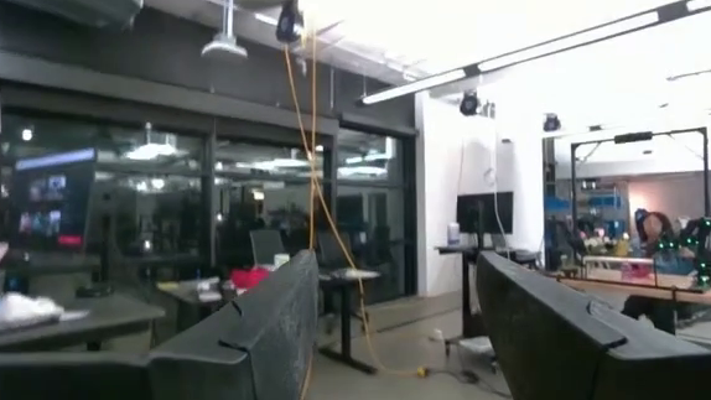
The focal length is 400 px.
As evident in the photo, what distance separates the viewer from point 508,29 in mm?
3733

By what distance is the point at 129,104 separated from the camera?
131.33 inches

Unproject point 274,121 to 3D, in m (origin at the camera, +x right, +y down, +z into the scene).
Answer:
(-0.827, -0.799, 4.100)

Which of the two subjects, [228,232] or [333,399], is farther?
[228,232]

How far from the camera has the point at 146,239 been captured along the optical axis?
3.57 metres

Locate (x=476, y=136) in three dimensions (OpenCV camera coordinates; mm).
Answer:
(1656, -866, 5419)

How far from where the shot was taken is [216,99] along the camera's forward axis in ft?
12.19

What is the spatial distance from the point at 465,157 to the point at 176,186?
12.121 ft

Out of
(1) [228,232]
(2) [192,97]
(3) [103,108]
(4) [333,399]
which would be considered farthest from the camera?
(1) [228,232]

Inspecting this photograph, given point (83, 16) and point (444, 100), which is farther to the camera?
point (444, 100)

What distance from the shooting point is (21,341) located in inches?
40.48

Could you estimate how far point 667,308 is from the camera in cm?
254.7

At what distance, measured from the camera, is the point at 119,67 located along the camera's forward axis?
3207 mm

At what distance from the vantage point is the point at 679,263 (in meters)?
2.63

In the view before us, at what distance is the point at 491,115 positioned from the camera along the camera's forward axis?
17.308 feet

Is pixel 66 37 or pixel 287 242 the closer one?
pixel 66 37

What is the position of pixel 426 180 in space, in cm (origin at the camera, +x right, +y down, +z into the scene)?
(95.2, -26.5, 530.5)

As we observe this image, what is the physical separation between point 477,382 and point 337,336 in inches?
56.70

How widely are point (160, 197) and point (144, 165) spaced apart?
31.5 cm

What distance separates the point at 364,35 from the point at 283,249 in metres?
2.24

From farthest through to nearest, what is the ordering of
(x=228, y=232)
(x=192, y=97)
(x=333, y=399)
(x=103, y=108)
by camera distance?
1. (x=228, y=232)
2. (x=192, y=97)
3. (x=103, y=108)
4. (x=333, y=399)

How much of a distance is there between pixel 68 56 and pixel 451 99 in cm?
433.8

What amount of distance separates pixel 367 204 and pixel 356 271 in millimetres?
1821
